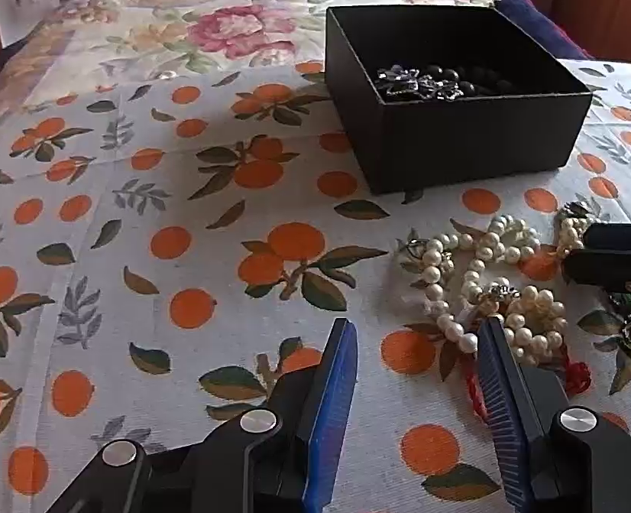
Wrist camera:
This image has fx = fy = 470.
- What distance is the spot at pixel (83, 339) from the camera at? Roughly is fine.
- Approximately 19 cm.
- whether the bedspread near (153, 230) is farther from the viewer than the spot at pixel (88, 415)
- Yep.
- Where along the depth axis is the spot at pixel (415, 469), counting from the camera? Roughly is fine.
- Approximately 15 cm.
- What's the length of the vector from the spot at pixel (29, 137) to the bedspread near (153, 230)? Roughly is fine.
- Approximately 16 cm.
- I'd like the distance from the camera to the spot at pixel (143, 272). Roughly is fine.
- Approximately 21 cm.
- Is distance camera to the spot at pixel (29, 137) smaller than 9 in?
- Nope.
